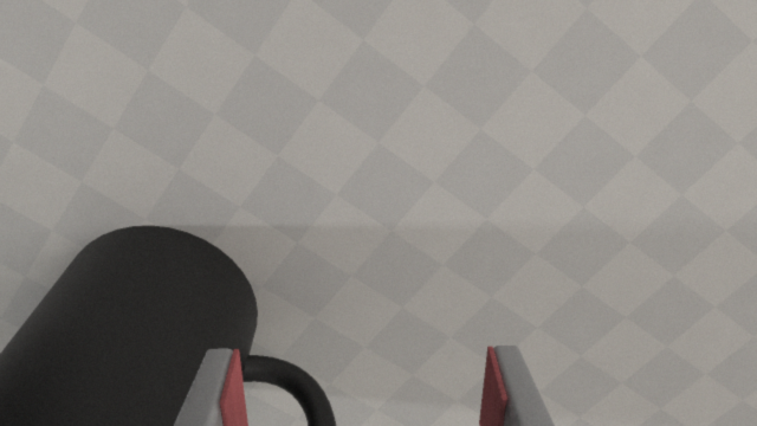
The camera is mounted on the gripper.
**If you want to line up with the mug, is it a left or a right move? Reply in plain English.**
The mug? left.

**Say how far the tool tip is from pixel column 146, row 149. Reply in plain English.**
13.5 cm away.

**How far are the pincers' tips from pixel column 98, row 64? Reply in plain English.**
Roughly 14.6 cm.

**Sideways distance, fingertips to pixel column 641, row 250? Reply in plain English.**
Approximately 10.8 cm right.

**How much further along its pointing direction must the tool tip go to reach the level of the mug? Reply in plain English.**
Roughly 4.9 cm.

